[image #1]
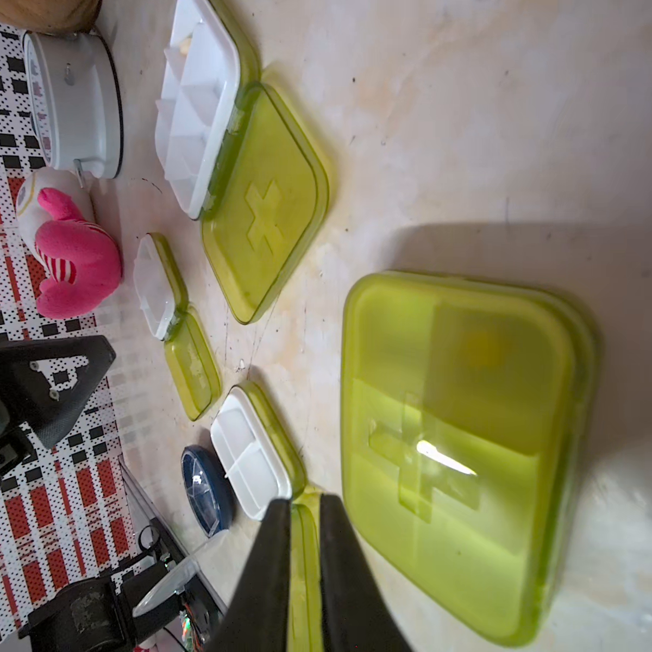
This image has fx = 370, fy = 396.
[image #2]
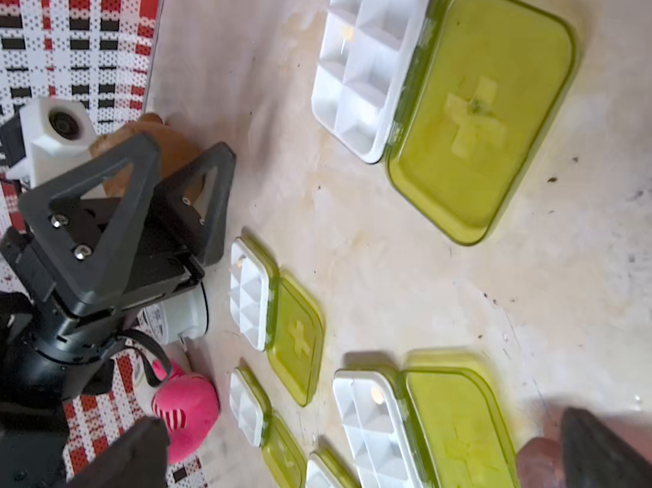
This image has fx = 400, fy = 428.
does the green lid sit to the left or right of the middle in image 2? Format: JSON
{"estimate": "right"}
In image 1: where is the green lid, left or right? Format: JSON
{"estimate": "right"}
